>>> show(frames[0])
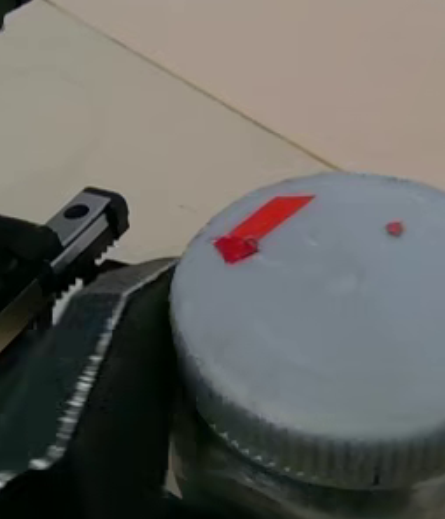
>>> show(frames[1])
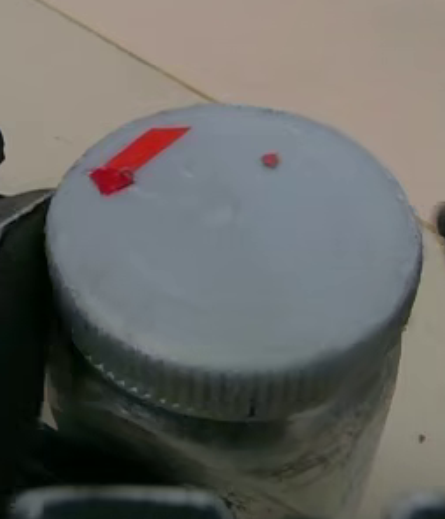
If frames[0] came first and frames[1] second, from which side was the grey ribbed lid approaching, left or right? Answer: Right.
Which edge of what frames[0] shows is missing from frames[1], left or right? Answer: Left.
